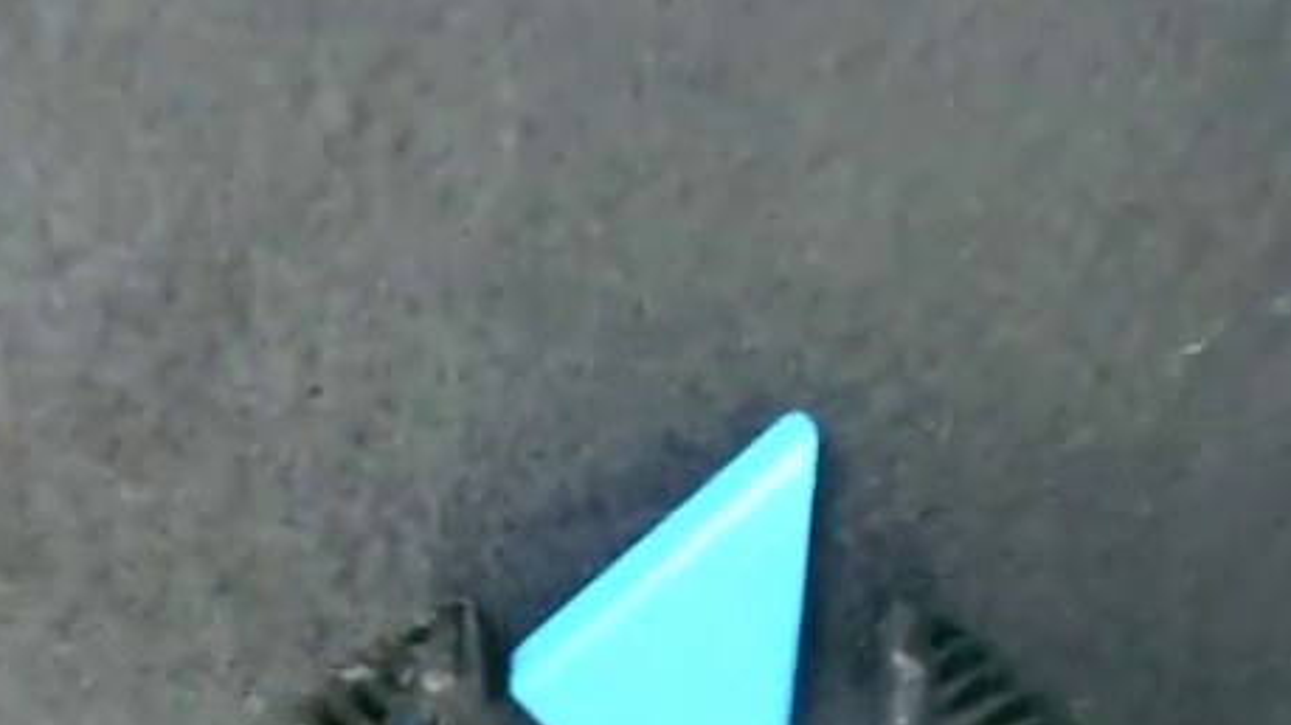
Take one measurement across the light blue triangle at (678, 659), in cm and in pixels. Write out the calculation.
Actual span ≈ 2.4 cm
Edges: (520, 644), (794, 671)
Apparent span = √((794 - 520)² + (671 - 644)²) = 275 px
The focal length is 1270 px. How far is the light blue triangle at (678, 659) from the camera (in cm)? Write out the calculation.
Distance = focal length × actual span / apparent span = 1270 × 2.4 / 275 = 11.1 cm
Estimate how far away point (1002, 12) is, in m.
0.100
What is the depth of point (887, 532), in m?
0.113
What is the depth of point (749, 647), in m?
0.112
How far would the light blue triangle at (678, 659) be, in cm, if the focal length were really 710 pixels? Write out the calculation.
Distance = focal length × actual span / apparent span = 710 × 2.4 / 275 = 6.2 cm
